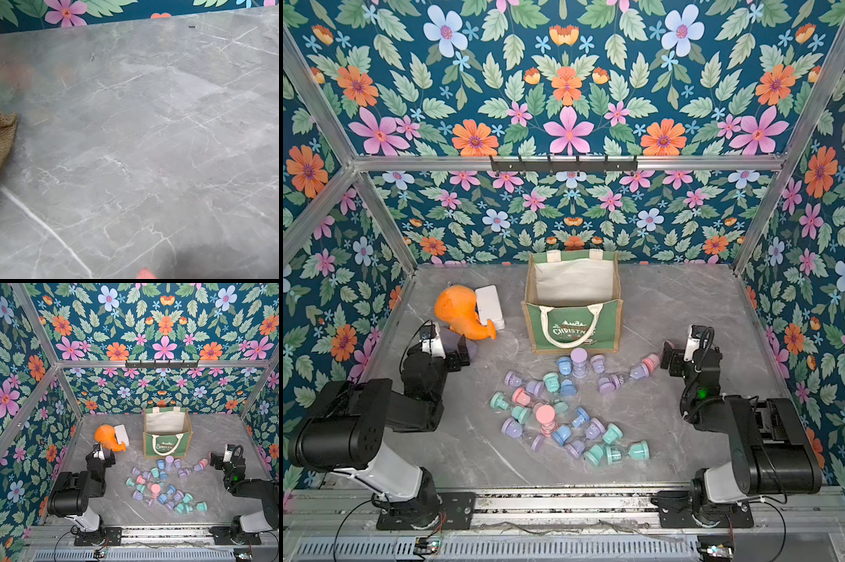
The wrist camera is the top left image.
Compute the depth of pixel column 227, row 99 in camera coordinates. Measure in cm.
28.2
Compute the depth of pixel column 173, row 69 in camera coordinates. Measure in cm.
33.7
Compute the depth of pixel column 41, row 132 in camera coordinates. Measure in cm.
30.2
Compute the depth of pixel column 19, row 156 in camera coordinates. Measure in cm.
28.5
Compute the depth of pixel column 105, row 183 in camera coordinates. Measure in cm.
24.3
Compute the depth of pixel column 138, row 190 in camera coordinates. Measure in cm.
23.1
